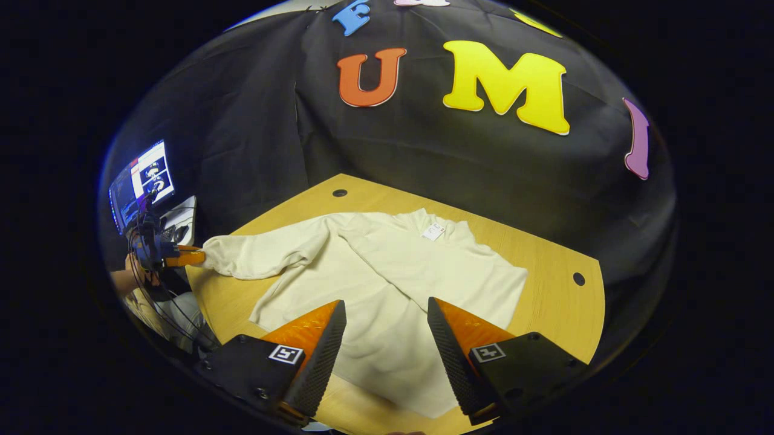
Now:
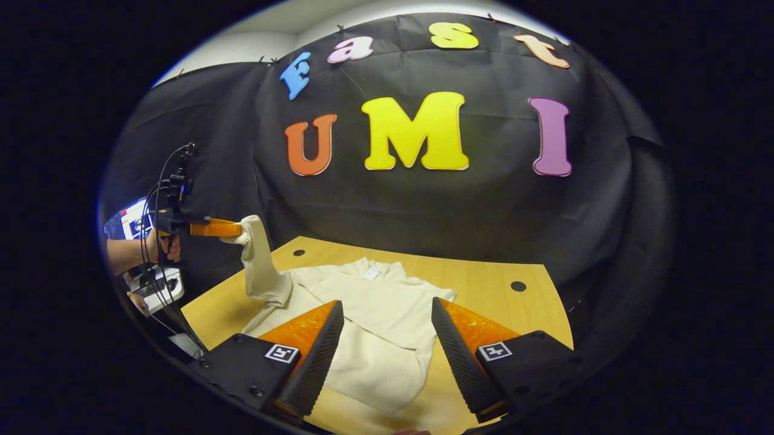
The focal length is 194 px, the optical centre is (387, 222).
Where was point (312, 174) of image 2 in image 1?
[368, 105]
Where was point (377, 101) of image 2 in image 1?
[463, 42]
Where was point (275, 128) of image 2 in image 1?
[325, 61]
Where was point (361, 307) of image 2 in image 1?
[421, 276]
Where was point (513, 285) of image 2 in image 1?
[575, 276]
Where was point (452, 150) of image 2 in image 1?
[553, 110]
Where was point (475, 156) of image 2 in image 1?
[574, 127]
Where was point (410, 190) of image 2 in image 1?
[494, 141]
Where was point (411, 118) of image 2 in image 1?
[507, 67]
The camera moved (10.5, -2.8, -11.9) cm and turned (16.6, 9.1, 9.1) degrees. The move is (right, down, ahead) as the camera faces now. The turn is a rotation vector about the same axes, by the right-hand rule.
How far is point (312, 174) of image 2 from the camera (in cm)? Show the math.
Match in image 1: (368, 105)
Lens distortion: too large to triangulate
Depth ≈ 76.1 cm
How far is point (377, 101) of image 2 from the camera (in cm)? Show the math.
Match in image 1: (463, 42)
Lens distortion: too large to triangulate
Depth ≈ 54.1 cm
